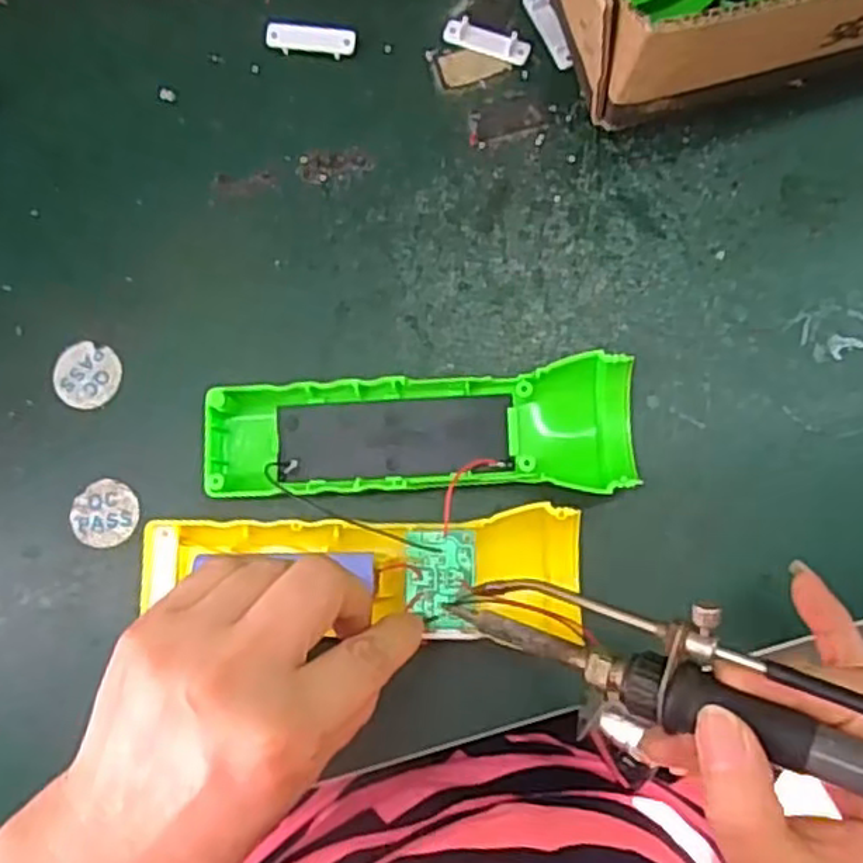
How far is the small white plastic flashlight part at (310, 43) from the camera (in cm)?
36.2
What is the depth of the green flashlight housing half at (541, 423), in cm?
33.0
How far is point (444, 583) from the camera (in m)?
0.31
